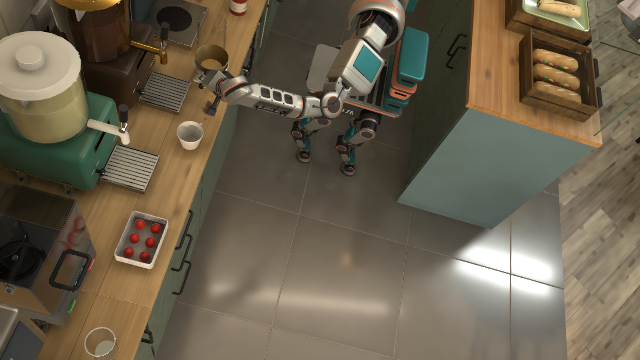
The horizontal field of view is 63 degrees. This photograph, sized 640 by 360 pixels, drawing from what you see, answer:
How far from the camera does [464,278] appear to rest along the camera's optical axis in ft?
9.18

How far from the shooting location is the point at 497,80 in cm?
224.4

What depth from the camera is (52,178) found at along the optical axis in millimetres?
1549

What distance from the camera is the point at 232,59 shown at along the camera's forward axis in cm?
197.7

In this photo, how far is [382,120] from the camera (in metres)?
3.19

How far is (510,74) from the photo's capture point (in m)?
2.28

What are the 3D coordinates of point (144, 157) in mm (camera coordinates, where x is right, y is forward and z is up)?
(-561, 1677, 72)

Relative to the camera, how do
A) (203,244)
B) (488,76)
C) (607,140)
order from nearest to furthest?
(488,76) → (203,244) → (607,140)

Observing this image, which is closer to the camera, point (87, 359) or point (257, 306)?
point (87, 359)

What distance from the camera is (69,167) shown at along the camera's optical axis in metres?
1.47

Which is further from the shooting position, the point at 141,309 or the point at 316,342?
the point at 316,342

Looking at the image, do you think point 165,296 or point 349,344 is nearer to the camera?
point 165,296

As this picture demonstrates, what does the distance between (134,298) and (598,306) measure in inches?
99.43

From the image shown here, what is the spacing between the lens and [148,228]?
5.209 feet

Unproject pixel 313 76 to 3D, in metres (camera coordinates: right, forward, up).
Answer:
(-0.031, 2.505, 0.494)

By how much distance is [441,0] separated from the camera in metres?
3.23

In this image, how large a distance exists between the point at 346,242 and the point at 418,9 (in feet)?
6.35

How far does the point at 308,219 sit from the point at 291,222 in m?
0.09

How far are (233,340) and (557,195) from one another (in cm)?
212.4

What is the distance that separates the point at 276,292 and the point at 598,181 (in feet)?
7.25

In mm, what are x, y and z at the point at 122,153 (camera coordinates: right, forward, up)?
(-635, 1686, 85)

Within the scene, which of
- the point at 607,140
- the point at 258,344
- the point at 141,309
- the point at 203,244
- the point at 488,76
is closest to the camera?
the point at 141,309

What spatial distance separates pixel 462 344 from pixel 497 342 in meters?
0.20
